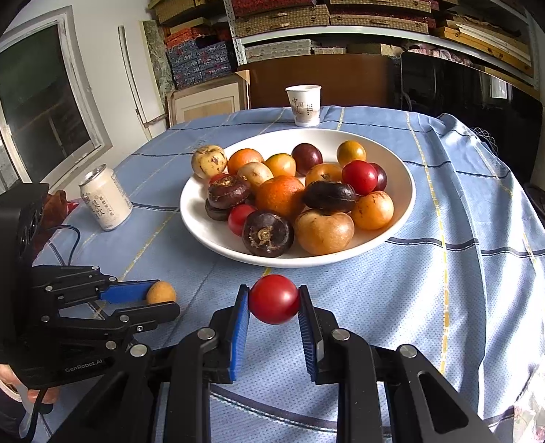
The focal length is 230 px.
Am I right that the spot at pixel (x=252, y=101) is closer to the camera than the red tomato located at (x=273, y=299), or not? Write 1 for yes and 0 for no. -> 0
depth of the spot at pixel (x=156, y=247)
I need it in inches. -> 9.4 in.
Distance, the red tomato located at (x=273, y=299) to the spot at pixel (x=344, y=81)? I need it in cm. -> 126.2 cm.
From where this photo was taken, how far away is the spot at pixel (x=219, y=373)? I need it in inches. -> 2.4 in.
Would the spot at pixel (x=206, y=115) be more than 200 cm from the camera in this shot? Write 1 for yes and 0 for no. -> 0
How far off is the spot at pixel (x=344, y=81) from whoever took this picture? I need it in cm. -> 100.6 cm.
